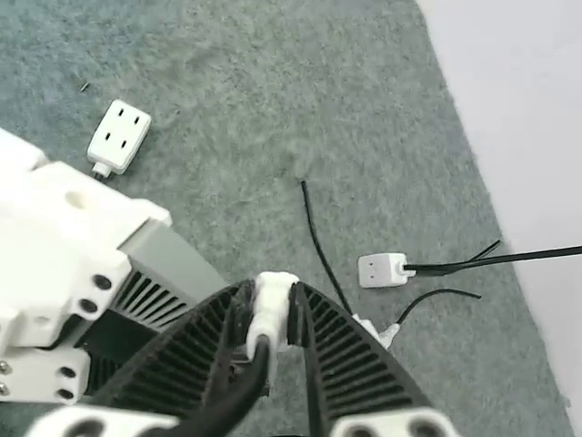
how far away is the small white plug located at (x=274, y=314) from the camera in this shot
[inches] 4.7
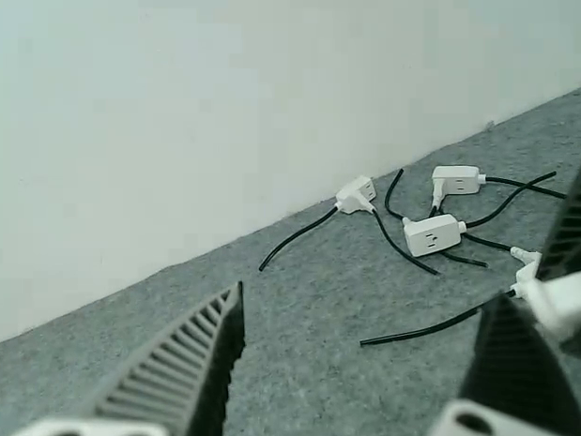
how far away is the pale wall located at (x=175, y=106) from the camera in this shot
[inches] 19.1
